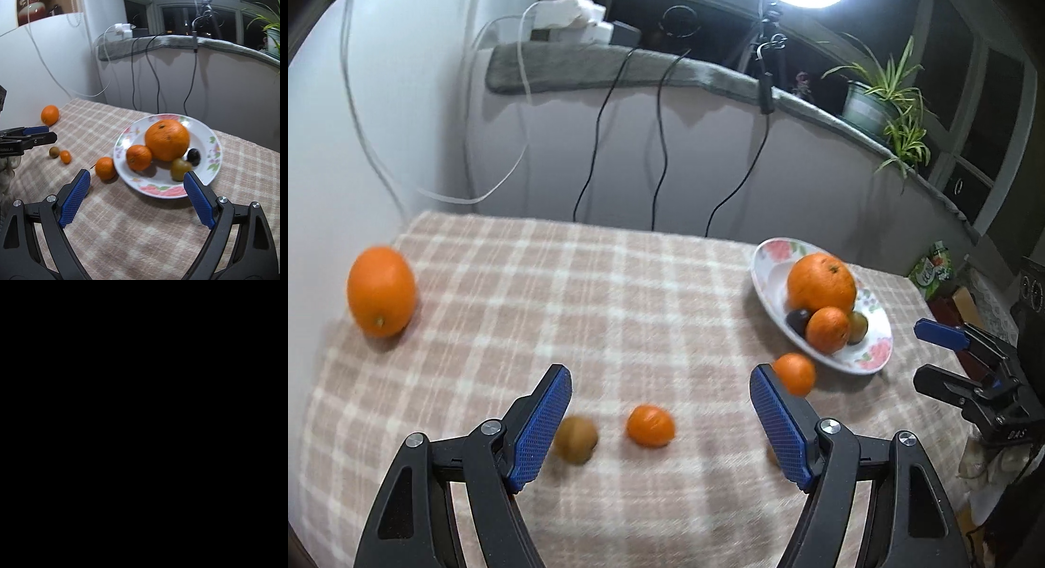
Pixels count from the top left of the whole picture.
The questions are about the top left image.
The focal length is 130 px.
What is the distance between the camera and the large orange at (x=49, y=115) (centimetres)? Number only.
34.5
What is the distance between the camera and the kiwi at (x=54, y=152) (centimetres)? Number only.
25.5
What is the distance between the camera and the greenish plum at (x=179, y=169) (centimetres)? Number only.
17.6
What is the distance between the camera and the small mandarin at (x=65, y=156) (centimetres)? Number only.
24.0
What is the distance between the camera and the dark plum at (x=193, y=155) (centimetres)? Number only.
19.7
